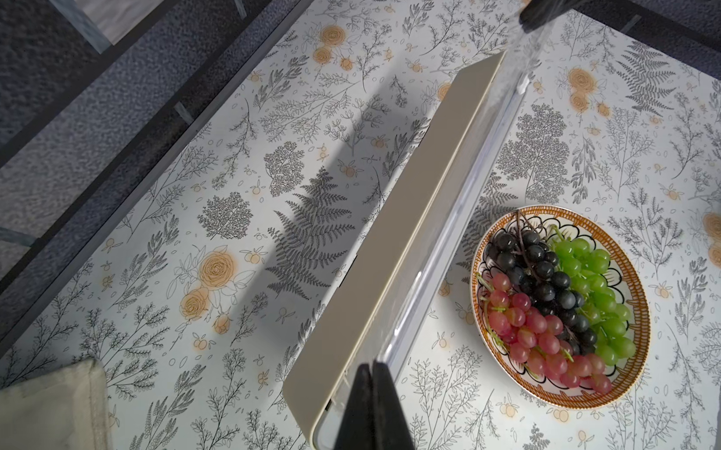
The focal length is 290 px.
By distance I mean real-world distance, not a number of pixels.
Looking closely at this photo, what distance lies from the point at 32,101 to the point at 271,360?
0.32 meters

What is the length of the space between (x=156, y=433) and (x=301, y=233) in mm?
232

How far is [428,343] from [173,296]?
293mm

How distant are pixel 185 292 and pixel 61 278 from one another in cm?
14.0

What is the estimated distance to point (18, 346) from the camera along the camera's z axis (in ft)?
1.07

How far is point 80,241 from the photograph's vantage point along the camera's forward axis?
359 mm

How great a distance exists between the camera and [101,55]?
0.949 ft

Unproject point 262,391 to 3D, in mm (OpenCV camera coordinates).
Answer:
(-102, 163, 324)

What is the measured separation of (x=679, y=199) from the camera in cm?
40.5

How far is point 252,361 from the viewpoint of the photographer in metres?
0.33

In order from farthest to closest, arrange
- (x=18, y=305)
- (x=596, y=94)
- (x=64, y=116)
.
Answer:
(x=596, y=94) → (x=18, y=305) → (x=64, y=116)

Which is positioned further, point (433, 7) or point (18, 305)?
point (433, 7)

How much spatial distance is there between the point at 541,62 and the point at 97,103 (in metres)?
0.60

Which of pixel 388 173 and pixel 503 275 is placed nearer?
pixel 503 275

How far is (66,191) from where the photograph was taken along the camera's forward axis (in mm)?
323

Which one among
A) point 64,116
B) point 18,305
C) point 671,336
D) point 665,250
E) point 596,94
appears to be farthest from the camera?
point 596,94

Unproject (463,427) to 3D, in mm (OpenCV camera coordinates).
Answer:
(110, 200, 322)

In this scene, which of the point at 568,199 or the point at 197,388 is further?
the point at 568,199

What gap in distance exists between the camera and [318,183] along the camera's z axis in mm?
387

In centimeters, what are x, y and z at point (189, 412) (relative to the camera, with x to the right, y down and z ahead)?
(-17.3, 17.8, 31.7)

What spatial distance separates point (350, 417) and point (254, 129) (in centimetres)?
39.5

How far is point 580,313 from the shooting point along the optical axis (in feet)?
1.04

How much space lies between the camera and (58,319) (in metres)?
0.33
